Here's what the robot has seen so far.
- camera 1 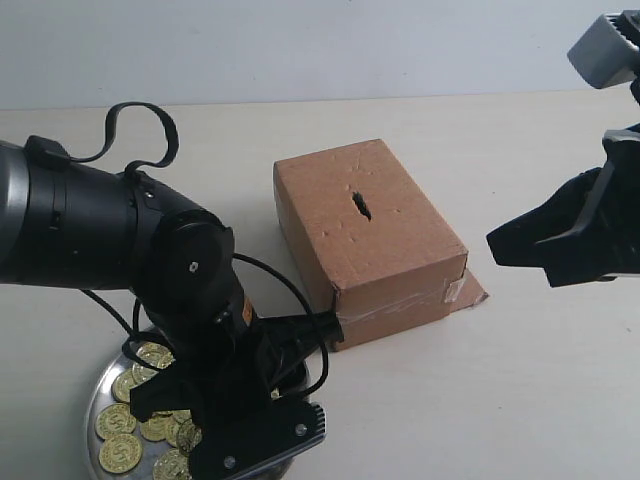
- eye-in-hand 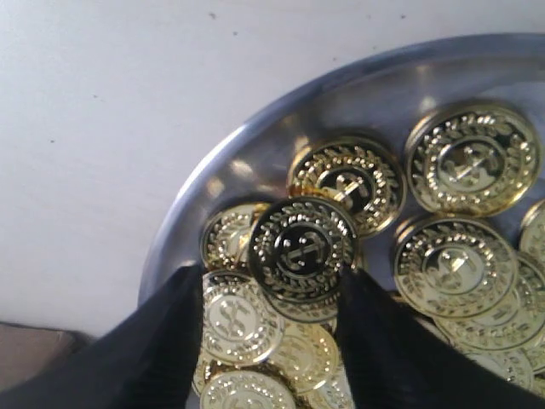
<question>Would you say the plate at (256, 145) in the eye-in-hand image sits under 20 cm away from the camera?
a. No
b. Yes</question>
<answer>b</answer>
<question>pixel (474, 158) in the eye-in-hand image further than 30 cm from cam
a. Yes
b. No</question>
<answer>b</answer>
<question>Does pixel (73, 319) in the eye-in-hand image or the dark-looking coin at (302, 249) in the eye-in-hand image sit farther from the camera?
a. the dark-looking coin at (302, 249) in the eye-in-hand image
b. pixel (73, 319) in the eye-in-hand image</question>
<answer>b</answer>
